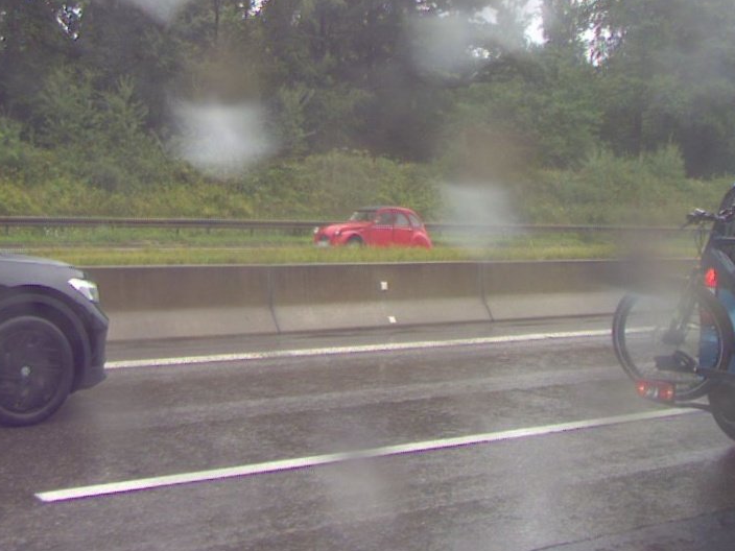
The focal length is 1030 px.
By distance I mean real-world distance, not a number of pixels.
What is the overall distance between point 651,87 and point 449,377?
63.1 m

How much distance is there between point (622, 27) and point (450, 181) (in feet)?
108

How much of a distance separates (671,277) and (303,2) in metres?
49.5

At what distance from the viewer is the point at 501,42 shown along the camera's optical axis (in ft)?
188

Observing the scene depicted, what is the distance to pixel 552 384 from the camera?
6340 mm

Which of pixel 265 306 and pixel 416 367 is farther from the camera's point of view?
pixel 416 367

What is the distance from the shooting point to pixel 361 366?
13.0m

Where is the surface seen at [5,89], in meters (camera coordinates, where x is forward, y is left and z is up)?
(47.14, 17.35, 8.60)

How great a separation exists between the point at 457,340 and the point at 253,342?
3310 millimetres

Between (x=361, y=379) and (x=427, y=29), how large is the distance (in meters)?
45.7

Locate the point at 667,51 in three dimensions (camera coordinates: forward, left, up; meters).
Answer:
(74.76, -20.22, 14.96)

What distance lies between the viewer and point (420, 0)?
62.9 meters

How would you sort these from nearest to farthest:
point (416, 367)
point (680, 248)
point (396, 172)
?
1. point (680, 248)
2. point (416, 367)
3. point (396, 172)

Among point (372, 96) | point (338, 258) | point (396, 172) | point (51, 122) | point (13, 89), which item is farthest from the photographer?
point (372, 96)

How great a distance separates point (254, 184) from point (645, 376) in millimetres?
38994

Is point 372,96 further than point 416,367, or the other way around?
point 372,96

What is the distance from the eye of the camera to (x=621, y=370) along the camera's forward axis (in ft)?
19.9

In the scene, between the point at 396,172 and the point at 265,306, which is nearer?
the point at 265,306

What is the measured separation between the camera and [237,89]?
177 feet

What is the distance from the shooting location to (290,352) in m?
12.2

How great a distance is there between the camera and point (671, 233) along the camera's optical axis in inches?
243

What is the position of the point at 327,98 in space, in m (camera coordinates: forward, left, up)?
(56.45, 2.27, 9.35)

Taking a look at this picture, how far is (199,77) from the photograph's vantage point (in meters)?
52.6
